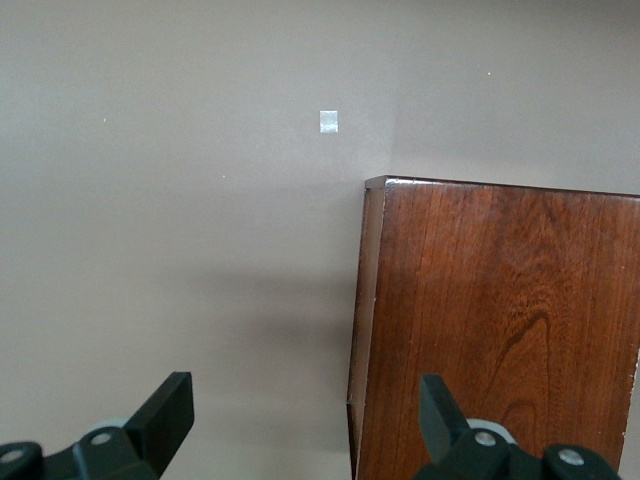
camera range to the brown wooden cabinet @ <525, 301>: 13.8 inches
